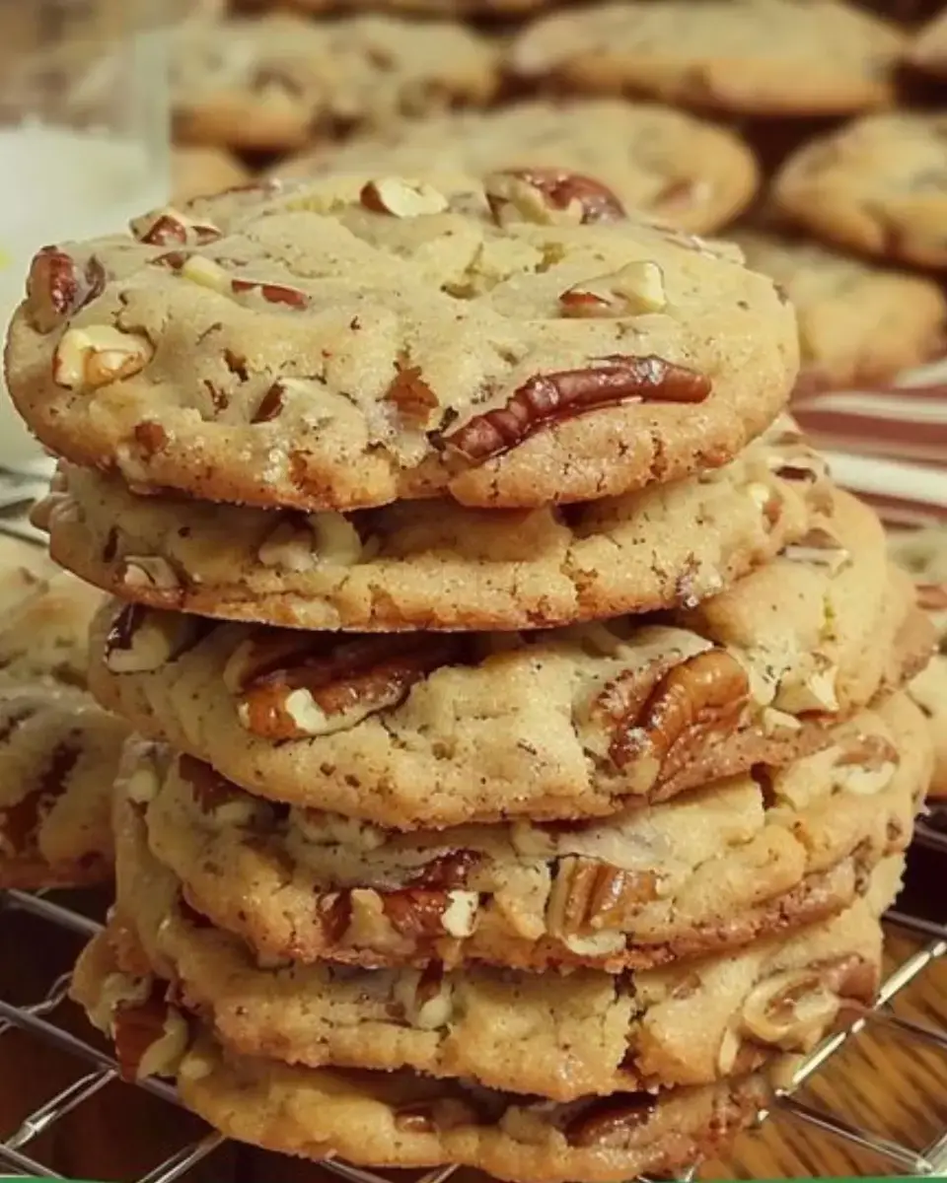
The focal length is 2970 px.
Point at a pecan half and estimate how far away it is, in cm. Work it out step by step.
Pixel: (574, 400)
Edge pixels: (444, 438), (702, 374)
Size in the image = √((702 - 444)² + (438 - 374)²) = 266 px
Real size ≈ 2.5 cm
Depth = focal length · real size / size in the image = 2970 · 2.5 / 266 = 27.9 cm
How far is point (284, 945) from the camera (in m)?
0.285
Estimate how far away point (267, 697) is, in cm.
28.1
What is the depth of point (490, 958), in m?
0.286
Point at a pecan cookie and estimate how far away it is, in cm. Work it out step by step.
Pixel: (528, 694)
Edge pixels: (102, 700), (930, 647)
Size in the image = √((930 - 102)² + (700 - 647)²) = 830 px
Real size ≈ 8.0 cm
Depth = focal length · real size / size in the image = 2970 · 8.0 / 830 = 28.6 cm
